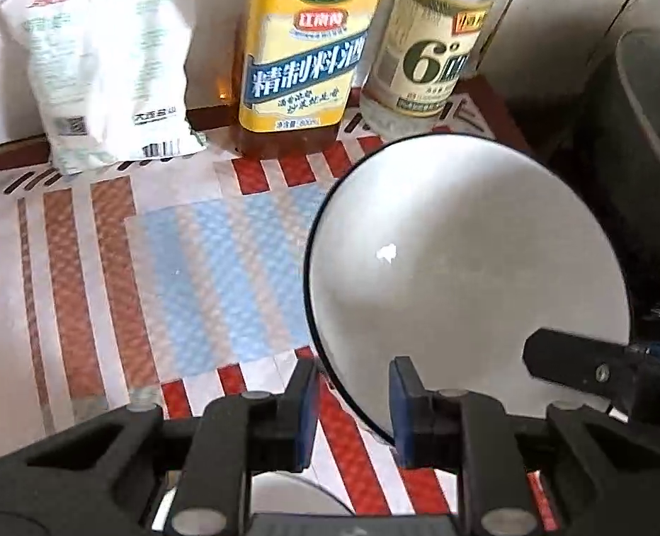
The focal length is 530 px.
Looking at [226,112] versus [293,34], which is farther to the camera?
[226,112]

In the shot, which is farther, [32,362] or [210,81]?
[210,81]

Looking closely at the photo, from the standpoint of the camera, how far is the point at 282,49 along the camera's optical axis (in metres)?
0.28

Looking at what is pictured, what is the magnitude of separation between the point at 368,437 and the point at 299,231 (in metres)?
0.14

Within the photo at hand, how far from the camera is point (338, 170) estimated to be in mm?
380

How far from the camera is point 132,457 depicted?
0.07 meters

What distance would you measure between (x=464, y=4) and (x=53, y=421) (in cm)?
34.6

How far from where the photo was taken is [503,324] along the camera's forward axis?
184mm

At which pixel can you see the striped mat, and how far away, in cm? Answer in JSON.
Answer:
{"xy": [218, 263], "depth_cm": 32.7}

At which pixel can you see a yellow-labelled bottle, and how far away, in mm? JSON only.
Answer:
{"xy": [306, 21], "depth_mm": 266}

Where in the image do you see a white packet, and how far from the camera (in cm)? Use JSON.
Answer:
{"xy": [105, 71], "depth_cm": 28.2}

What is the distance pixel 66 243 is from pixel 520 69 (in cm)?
43.6

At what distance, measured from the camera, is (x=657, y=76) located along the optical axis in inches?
15.64

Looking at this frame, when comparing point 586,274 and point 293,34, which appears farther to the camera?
point 293,34

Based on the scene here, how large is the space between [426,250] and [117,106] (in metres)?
0.22

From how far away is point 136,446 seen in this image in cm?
7.8

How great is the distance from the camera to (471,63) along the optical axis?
1.475ft

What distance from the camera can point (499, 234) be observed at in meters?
0.19

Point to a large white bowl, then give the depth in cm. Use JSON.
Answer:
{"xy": [465, 263], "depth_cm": 19.2}

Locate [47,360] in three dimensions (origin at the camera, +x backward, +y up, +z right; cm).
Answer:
(-27.8, -5.6, -16.8)

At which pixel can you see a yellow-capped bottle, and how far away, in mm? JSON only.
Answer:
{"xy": [444, 8], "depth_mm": 290}

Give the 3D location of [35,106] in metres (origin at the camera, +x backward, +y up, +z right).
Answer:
(-0.325, 0.114, -0.214)
